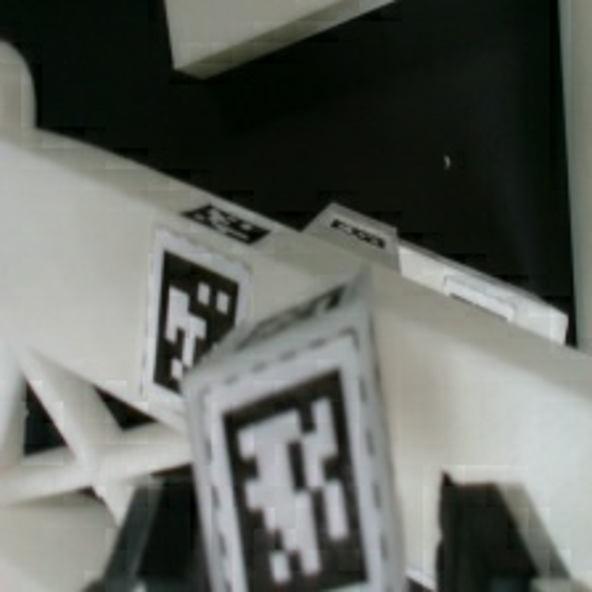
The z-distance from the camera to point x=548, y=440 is 91 millimetres.
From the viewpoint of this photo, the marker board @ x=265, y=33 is 155 millimetres away.
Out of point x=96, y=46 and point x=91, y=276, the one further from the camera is point x=96, y=46.
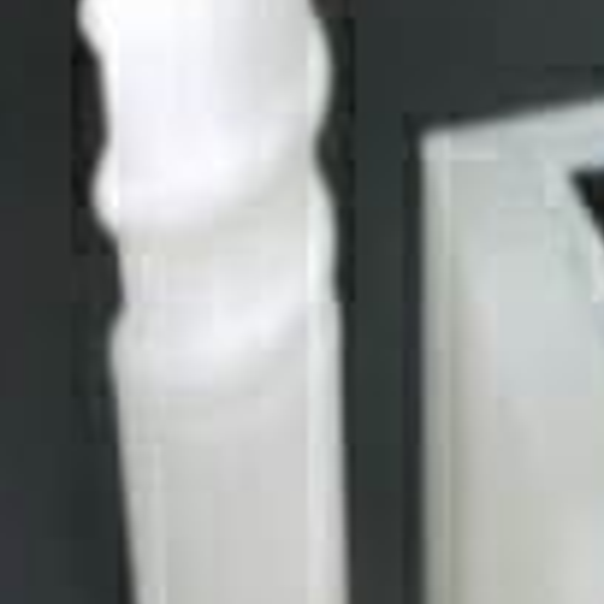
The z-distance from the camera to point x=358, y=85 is 196 millimetres.
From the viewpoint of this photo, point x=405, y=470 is 184 millimetres away.
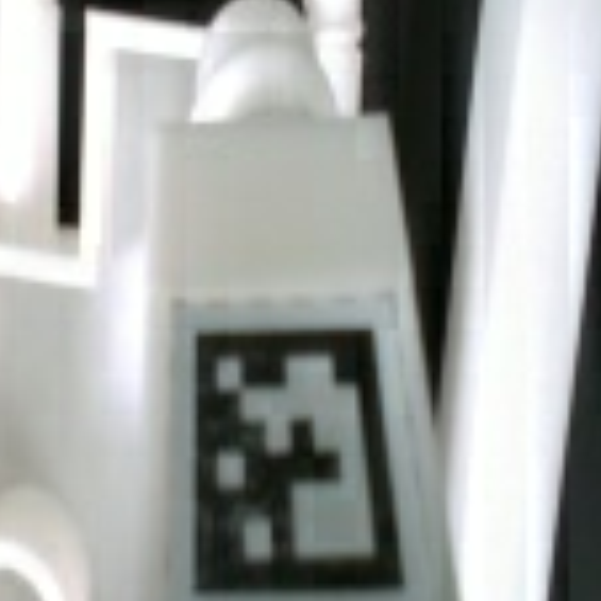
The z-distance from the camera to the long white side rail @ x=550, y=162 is 189 millimetres.
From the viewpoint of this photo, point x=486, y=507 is 198 millimetres away.
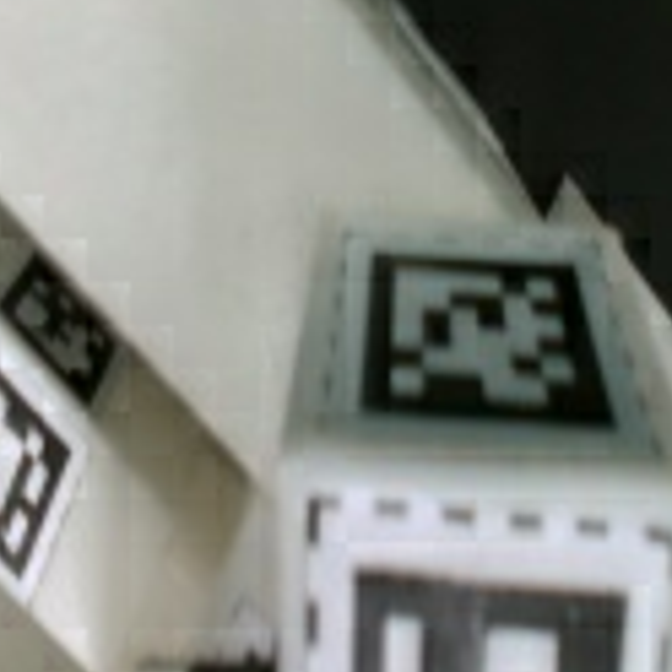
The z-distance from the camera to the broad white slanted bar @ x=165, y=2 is 140 millimetres.
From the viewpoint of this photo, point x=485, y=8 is 185 millimetres away.
